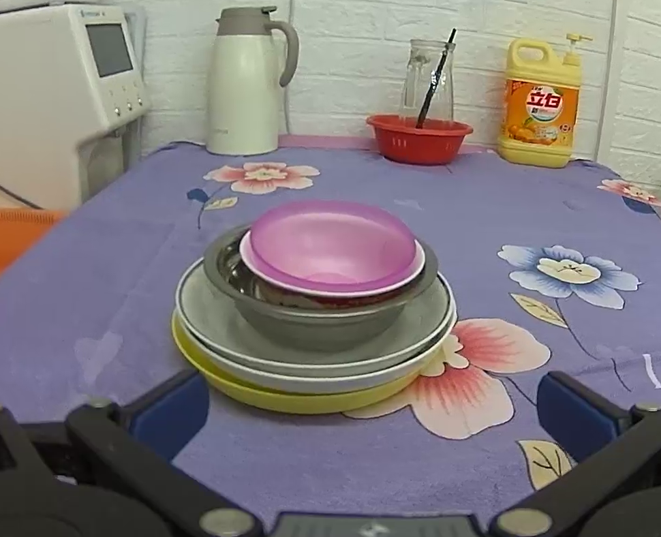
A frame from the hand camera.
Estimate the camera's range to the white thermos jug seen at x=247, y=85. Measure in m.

About 0.794m.

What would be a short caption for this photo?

Stacked dishes on a floral tablecloth

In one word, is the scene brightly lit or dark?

Bright

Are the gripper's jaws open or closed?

Open

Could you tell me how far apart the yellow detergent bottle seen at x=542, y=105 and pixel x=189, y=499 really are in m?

About 0.919m.

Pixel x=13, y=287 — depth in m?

About 0.378m.

